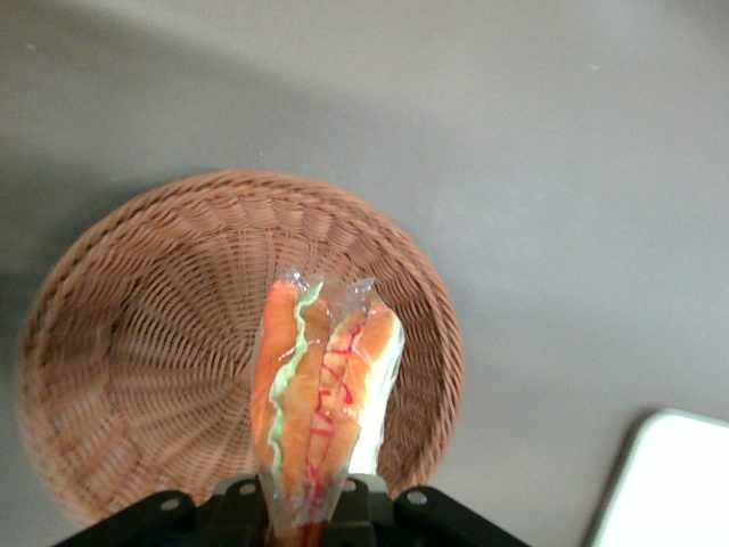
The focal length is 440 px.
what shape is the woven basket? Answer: it's round, like a shallow bowl.
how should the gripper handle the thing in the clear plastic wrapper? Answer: hold it gently so it doesn't get squashed or the wrapper doesn't tear.
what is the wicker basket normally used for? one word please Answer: storage
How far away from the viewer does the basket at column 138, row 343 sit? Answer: 0.313 metres
